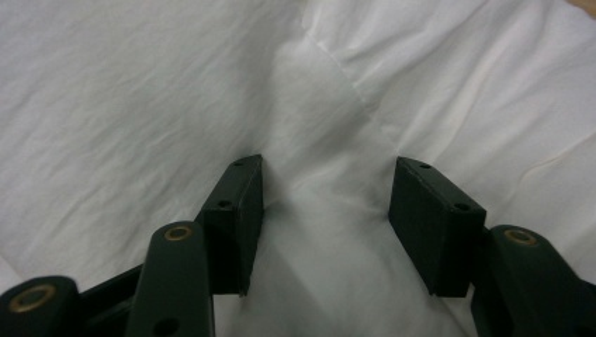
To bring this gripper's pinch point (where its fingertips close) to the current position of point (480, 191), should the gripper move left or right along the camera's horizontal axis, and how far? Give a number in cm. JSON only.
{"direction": "right", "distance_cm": 5.6}

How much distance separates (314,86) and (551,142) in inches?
3.52

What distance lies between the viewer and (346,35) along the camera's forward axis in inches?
5.20

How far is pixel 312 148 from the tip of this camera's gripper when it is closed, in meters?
0.016

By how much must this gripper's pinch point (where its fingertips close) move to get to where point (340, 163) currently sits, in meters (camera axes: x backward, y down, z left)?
(-0.001, -0.010, -0.007)

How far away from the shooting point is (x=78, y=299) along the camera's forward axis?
0.189 feet

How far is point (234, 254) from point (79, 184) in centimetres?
7.2

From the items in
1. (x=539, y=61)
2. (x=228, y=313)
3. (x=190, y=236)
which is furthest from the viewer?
(x=539, y=61)

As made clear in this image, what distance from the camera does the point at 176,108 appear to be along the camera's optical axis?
123 mm

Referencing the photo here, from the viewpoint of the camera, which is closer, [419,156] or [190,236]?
[190,236]

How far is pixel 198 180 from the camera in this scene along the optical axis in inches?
4.49

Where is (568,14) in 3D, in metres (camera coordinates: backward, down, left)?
(-0.138, -0.070, -0.123)

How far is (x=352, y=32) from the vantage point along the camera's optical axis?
5.21 inches

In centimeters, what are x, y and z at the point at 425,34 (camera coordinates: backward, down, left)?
(-12.8, -5.7, -5.4)

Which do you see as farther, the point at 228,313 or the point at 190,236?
the point at 228,313

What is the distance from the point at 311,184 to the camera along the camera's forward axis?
0.365ft

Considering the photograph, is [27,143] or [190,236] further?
[27,143]

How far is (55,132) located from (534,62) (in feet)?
0.648

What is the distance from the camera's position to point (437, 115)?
118 mm

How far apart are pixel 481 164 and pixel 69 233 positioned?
14.4cm

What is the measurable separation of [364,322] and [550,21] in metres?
0.153

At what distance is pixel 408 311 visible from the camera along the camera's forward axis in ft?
0.307

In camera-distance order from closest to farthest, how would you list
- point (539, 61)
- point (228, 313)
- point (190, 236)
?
point (190, 236) < point (228, 313) < point (539, 61)

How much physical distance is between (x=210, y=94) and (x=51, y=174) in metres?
0.064

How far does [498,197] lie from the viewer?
10.7 centimetres

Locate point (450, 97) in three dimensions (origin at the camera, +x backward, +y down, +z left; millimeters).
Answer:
(-120, -28, -61)

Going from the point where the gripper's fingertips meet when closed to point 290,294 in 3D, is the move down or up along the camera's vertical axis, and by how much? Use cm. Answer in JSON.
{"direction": "down", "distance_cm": 3.0}
